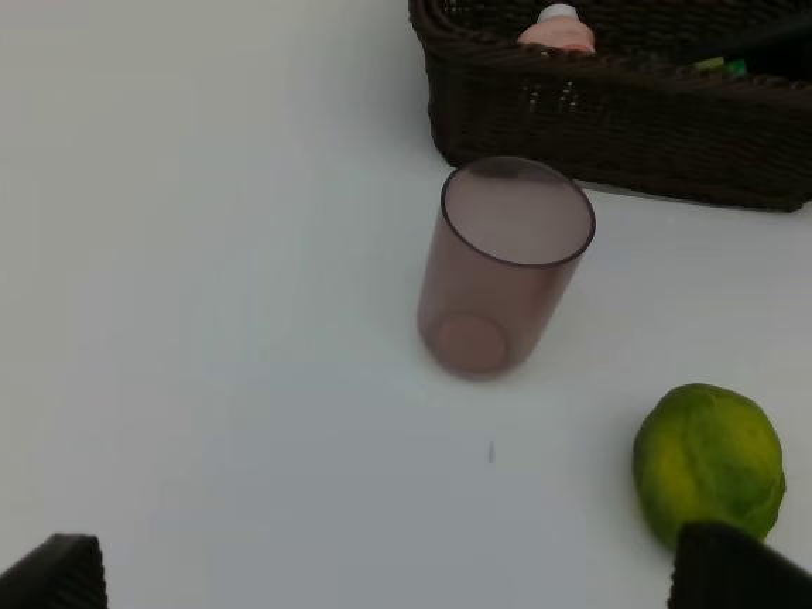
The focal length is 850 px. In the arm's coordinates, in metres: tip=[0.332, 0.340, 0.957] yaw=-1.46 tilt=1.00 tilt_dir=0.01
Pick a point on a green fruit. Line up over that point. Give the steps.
Green fruit: pixel (706, 448)
Where the gripper would land: below the picture
Gap right in the picture ≈ 0.171 m
Gap up in the picture ≈ 0.121 m
Picture right, in the arm's axes = (cos(yaw), sin(yaw)) = (cos(-1.46), sin(-1.46)) = (0.111, -0.994)
Picture up, in the arm's axes = (-sin(yaw), cos(yaw)) = (0.994, 0.111)
Move = gap right × picture right + gap up × picture up = 0.171 × (0.111, -0.994) + 0.121 × (0.994, 0.111) = (0.139, -0.157) m
New position = tip + move = (0.332, 0.340) + (0.139, -0.157) = (0.471, 0.183) m
Length of the move = √(0.139² + (-0.157)²) = 0.210 m
Lined up already (within 0.02 m)? 0.210 ≥ 0.02, so no
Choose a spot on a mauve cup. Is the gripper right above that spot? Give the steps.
Mauve cup: pixel (516, 226)
Where the gripper would land: below the picture
Gap right in the picture ≈ 0.098 m
Gap up in the picture ≈ 0.229 m
Picture right, in the arm's axes = (cos(yaw), sin(yaw)) = (cos(-1.46), sin(-1.46)) = (0.111, -0.994)
Picture up, in the arm's axes = (-sin(yaw), cos(yaw)) = (0.994, 0.111)
Move = gap right × picture right + gap up × picture up = 0.098 × (0.111, -0.994) + 0.229 × (0.994, 0.111) = (0.239, -0.072) m
New position = tip + move = (0.332, 0.340) + (0.239, -0.072) = (0.571, 0.268) m
Length of the move = √(0.239² + (-0.072)²) = 0.250 m
Lined up (within 0.02 m)? 0.250 ≥ 0.02, so no
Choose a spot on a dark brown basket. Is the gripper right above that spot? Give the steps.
Dark brown basket: pixel (616, 116)
Where the gripper would land: below the picture
Gap right in the picture ≈ 0.167 m
Gap up in the picture ≈ 0.324 m
Picture right, in the arm's axes = (cos(yaw), sin(yaw)) = (cos(-1.46), sin(-1.46)) = (0.111, -0.994)
Picture up, in the arm's axes = (-sin(yaw), cos(yaw)) = (0.994, 0.111)
Move = gap right × picture right + gap up × picture up = 0.167 × (0.111, -0.994) + 0.324 × (0.994, 0.111) = (0.341, -0.130) m
New position = tip + move = (0.332, 0.340) + (0.341, -0.130) = (0.673, 0.210) m
Length of the move = √(0.341² + (-0.130)²) = 0.365 m
Lined up (within 0.02 m)? 0.365 ≥ 0.02, so no
